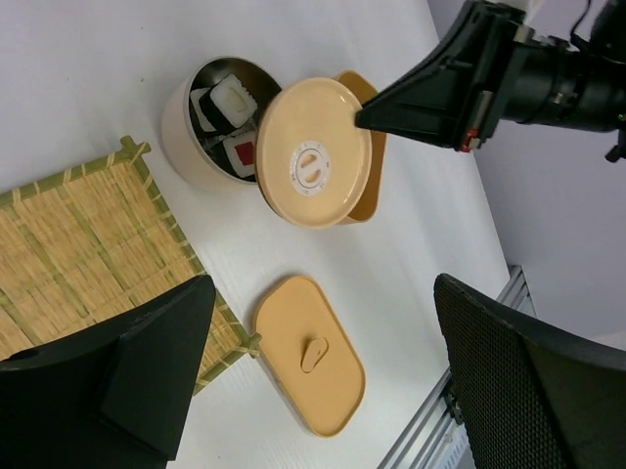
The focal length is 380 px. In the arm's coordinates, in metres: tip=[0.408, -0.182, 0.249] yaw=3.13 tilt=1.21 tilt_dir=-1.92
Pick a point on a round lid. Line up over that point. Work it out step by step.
Round lid: pixel (314, 156)
Where the gripper would land: (142, 301)
Offset right in the image ≈ 0.077 m
Offset up in the image ≈ 0.108 m
Image right, in the arm's axes = (cos(yaw), sin(yaw)) = (cos(3.13), sin(3.13)) = (-1.000, 0.012)
Image up, in the arm's axes = (-sin(yaw), cos(yaw)) = (-0.012, -1.000)
Move = offset right · image right + offset up · image up = 0.077 · (-1.000, 0.012) + 0.108 · (-0.012, -1.000) = (-0.078, -0.107) m
Target = tip + move = (0.408, -0.182) + (-0.078, -0.107) = (0.330, -0.289) m
Length of the move = √((-0.078)² + (-0.107)²) = 0.132 m
Lined up before moving (within 0.02 m)? 0.132 ≥ 0.02, so no
